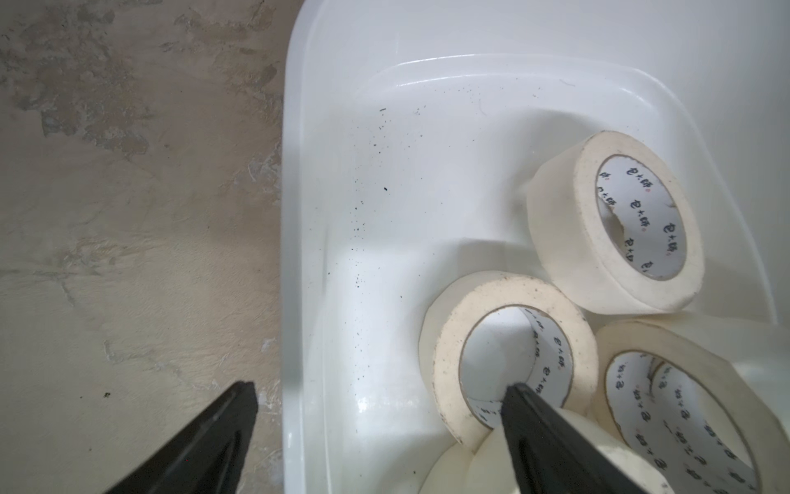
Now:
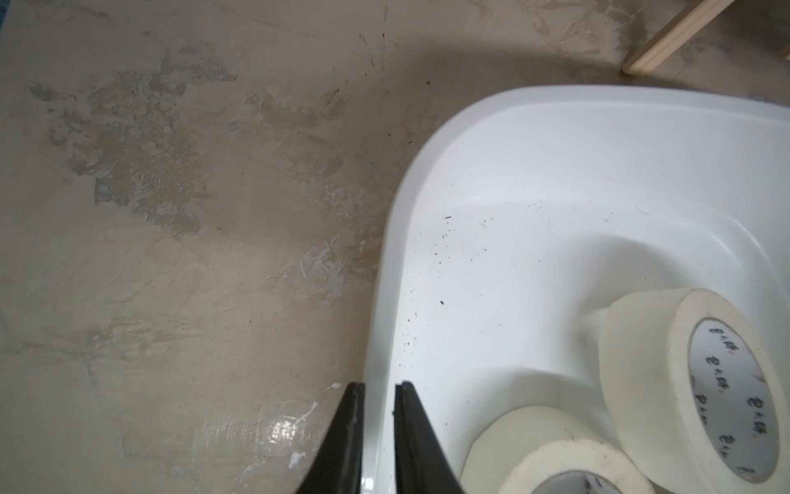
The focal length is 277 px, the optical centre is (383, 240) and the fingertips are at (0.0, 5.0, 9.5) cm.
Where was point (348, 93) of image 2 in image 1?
[273, 2]
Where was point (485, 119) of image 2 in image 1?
out of view
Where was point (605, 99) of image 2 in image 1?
out of view
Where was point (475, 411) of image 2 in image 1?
[427, 282]
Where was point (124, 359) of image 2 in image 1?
[96, 274]
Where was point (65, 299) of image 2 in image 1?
[31, 226]
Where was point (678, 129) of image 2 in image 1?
out of view
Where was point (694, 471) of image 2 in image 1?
[599, 269]
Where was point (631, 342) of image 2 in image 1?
[549, 183]
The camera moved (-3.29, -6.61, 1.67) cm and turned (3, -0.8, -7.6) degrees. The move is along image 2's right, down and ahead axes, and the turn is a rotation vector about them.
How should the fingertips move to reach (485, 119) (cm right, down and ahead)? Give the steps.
In image 1: out of view, so can't triangulate
Depth by eye ≈ 11.4 cm
Right of the camera ≈ 4.2 cm
Down from the camera ≈ -4.7 cm
Offset = (right, down, depth) - fingertips = (4.2, -4.7, 11.4) - (0.0, 5.0, 9.5) = (4.2, -9.7, 1.9) cm
Between the fingers? no
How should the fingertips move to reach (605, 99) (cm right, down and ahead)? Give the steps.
In image 1: out of view, so can't triangulate
Depth by eye ≈ 12.2 cm
Right of the camera ≈ 9.8 cm
Down from the camera ≈ -5.8 cm
Offset = (right, down, depth) - fingertips = (9.8, -5.8, 12.2) - (0.0, 5.0, 9.5) = (9.8, -10.8, 2.7) cm
Between the fingers? no
